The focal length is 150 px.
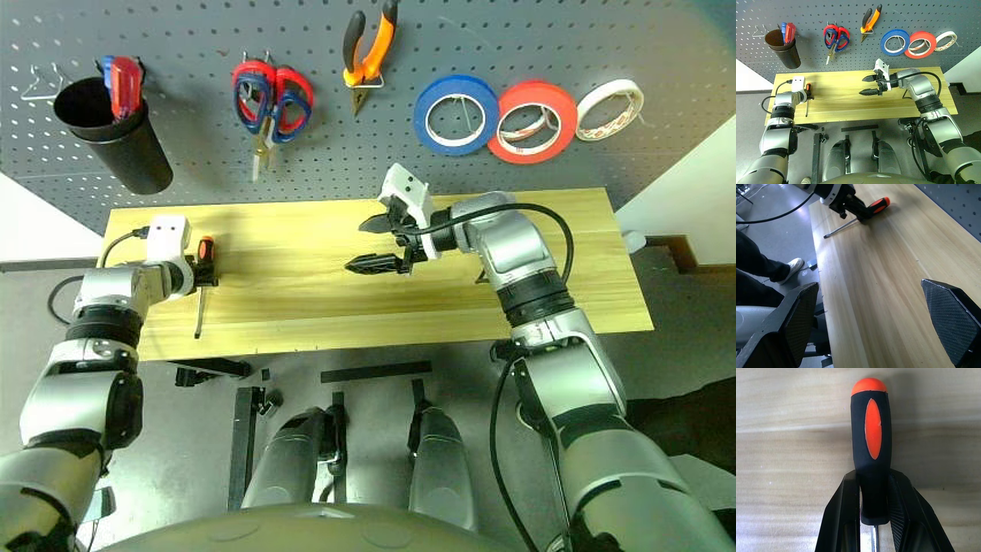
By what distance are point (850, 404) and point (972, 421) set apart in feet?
0.294

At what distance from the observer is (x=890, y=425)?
90 mm

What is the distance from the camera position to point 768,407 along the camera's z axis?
0.120m

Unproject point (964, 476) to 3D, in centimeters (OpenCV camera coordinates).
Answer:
(7.5, 1.1, 10.4)

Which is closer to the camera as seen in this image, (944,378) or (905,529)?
(905,529)

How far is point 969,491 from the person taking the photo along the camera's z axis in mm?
103

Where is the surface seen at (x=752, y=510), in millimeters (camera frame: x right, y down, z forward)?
(-84, 40, 118)

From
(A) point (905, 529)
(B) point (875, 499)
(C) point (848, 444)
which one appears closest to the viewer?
(A) point (905, 529)

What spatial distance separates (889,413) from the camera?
0.091 meters

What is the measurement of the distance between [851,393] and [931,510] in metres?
0.079

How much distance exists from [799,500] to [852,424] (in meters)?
0.070

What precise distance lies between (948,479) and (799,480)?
4.28 inches

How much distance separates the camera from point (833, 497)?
70 millimetres

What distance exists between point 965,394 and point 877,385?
6.8 centimetres

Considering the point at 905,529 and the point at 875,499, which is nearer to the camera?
the point at 905,529

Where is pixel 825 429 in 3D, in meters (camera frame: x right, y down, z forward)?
(-0.026, -0.024, 0.116)

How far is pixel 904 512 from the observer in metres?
0.061

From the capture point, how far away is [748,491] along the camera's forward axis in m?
0.119

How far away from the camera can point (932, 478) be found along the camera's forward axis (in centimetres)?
10.6

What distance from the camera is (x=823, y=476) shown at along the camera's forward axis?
115 mm

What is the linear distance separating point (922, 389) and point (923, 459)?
0.051 metres

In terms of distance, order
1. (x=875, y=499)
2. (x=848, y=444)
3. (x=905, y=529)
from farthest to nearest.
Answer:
(x=848, y=444) → (x=875, y=499) → (x=905, y=529)

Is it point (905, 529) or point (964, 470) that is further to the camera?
point (964, 470)
